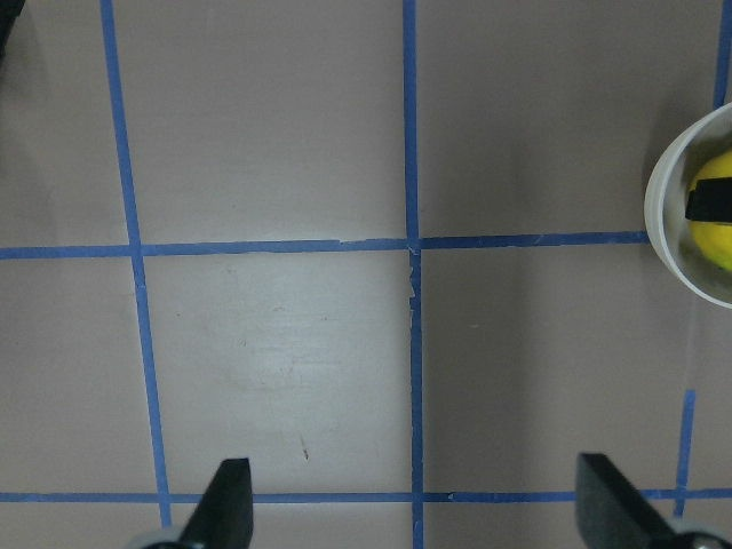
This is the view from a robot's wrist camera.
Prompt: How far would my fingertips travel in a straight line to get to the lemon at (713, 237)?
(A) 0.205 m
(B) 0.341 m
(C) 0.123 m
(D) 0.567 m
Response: B

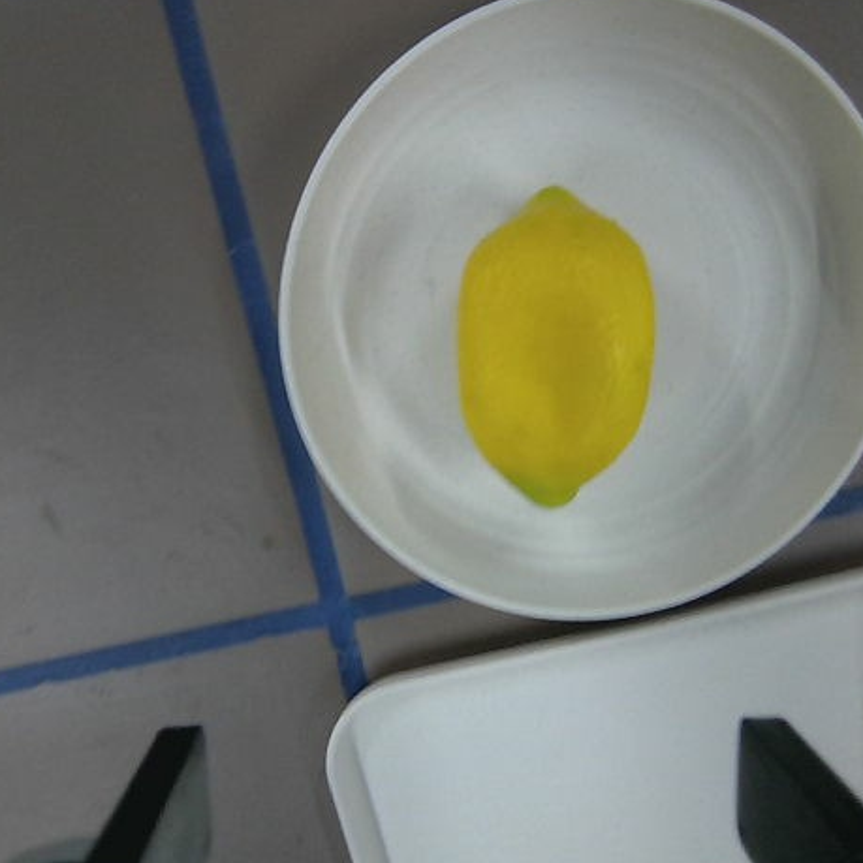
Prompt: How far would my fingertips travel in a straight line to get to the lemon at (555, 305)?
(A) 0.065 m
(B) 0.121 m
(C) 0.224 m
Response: B

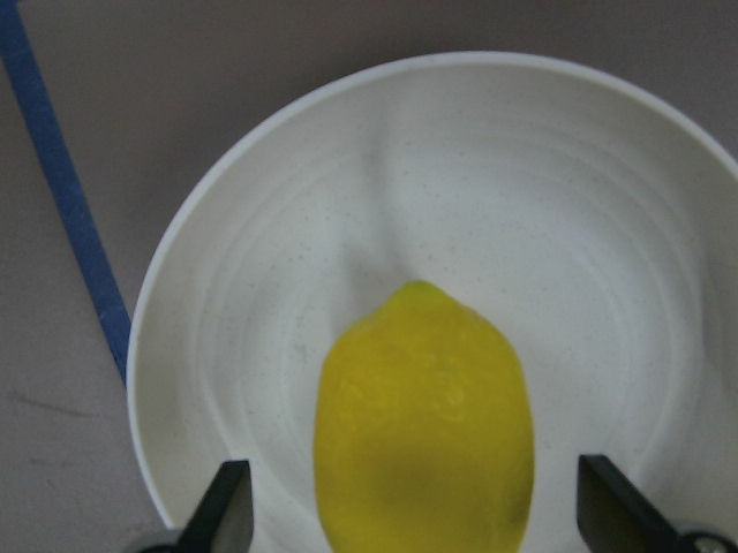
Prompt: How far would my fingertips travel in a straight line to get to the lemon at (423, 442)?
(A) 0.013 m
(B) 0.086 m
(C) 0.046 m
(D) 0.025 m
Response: C

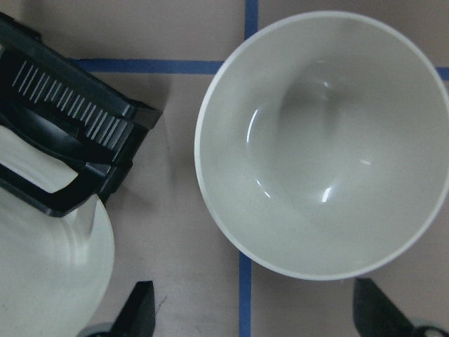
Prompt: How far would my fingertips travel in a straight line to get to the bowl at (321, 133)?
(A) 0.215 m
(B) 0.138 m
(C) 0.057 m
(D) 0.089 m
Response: B

